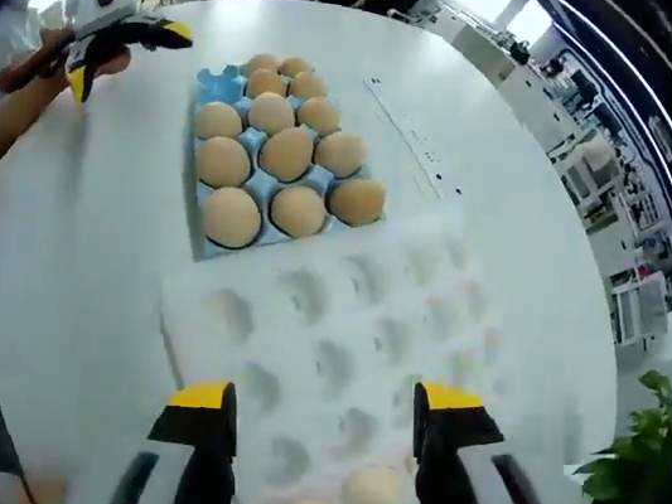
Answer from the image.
How far away does the spot at pixel x=545, y=274 sit from the point where this was shot?
about 0.484 m
From the camera, how far is the spot at pixel x=305, y=282?
about 0.204 m
Check which of the spot at pixel x=144, y=289 and the spot at pixel x=117, y=121 is farther from the camera.
the spot at pixel x=117, y=121
